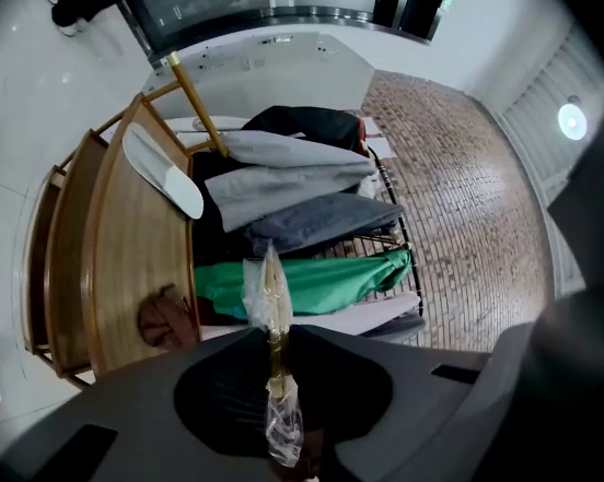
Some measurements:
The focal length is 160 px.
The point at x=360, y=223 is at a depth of 19 inches.
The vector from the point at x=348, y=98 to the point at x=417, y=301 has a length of 60 inches.
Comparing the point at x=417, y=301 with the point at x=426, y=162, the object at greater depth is the point at x=426, y=162.
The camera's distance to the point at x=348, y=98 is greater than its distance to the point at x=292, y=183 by 21 inches.
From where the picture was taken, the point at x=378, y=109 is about 51 inches away.
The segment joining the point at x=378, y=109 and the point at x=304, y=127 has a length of 52 inches.
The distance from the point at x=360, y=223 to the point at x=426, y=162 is 50 inches.
